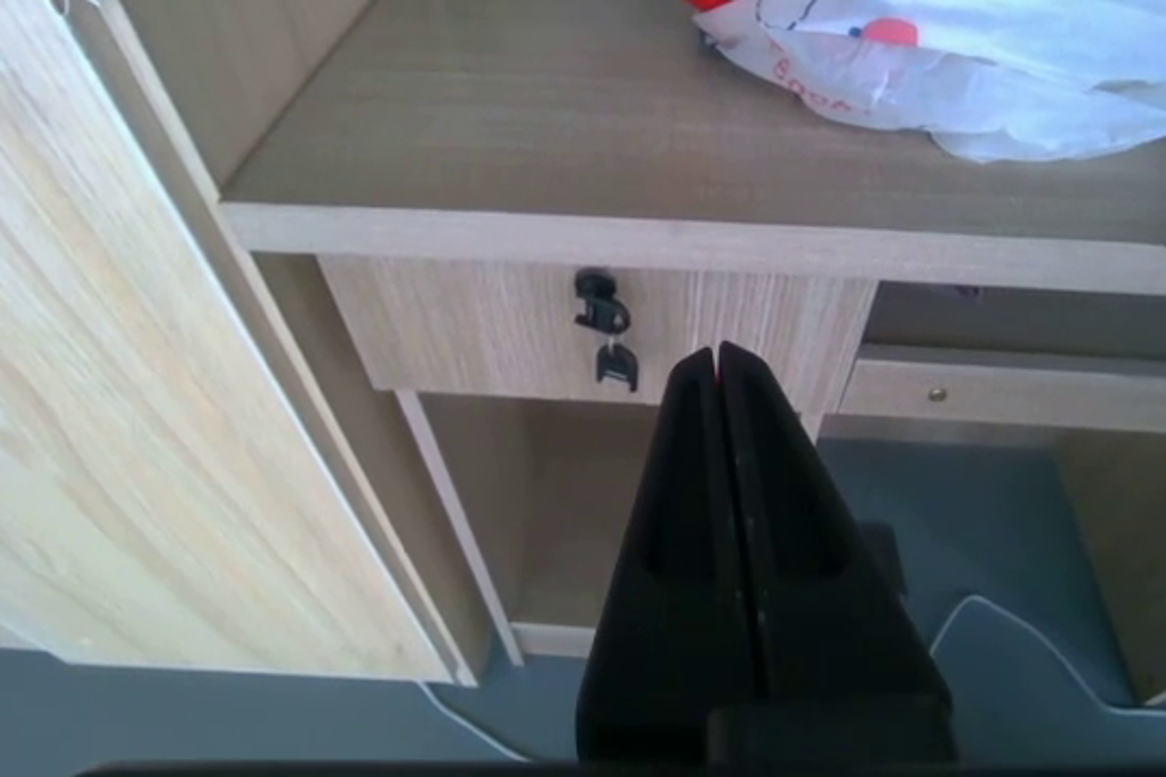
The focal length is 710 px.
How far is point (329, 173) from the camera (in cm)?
34.9
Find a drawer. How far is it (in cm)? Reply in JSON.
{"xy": [461, 324], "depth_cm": 40.1}
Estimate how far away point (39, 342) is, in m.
0.39
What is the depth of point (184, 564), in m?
0.58
